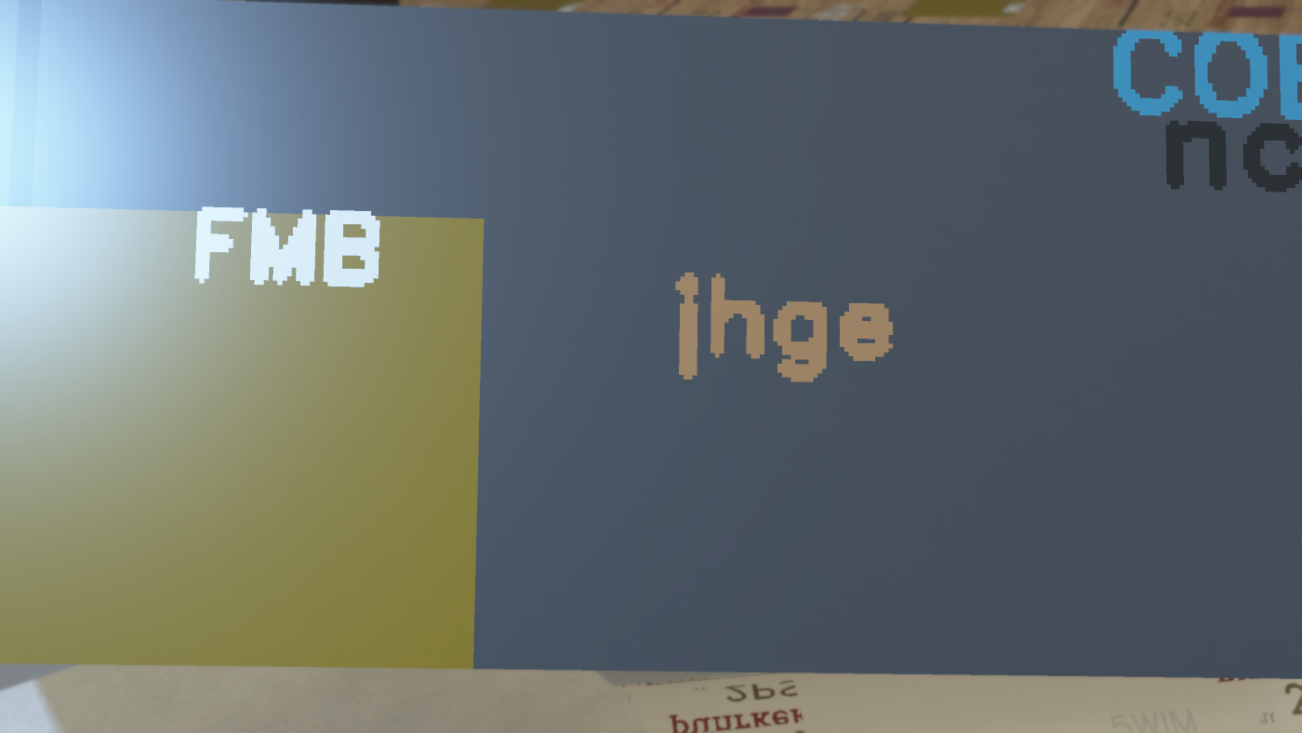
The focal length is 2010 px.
| the spot at pixel (694, 473) camera distance (m) | 0.172 |
| estimated 3D distance, the spot at pixel (226, 682) to the spot at pixel (727, 302) (m) | 0.185 |
| the spot at pixel (643, 698) vs the spot at pixel (727, 302) nearer camera | spot at pixel (727, 302) |
| the spot at pixel (150, 526) camera depth (m) | 0.168 |
| farthest of the spot at pixel (226, 682) and the spot at pixel (1045, 163) | spot at pixel (226, 682) |
| the spot at pixel (150, 526) to the spot at pixel (643, 698) dist (m) | 0.148 |
| point-to-point distance the spot at pixel (694, 473)–the spot at pixel (877, 59) (m) | 0.040 |
